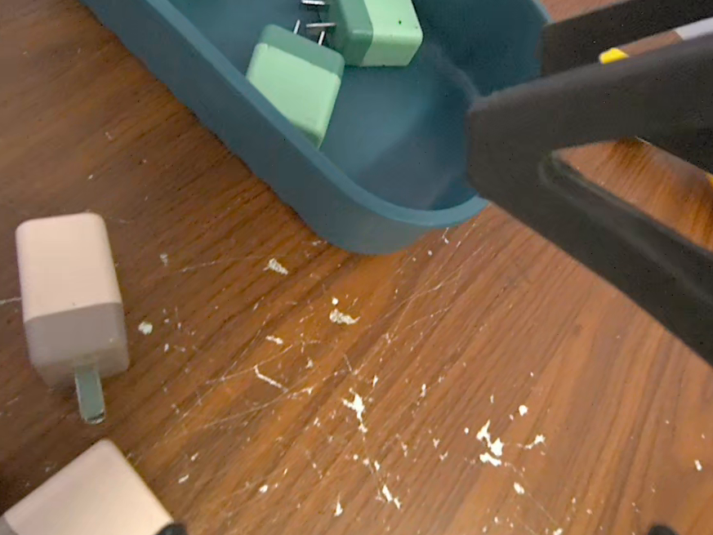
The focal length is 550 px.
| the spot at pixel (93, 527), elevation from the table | 27 mm |
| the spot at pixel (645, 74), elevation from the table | 190 mm |
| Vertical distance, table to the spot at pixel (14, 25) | 0 mm |
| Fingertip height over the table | 138 mm |
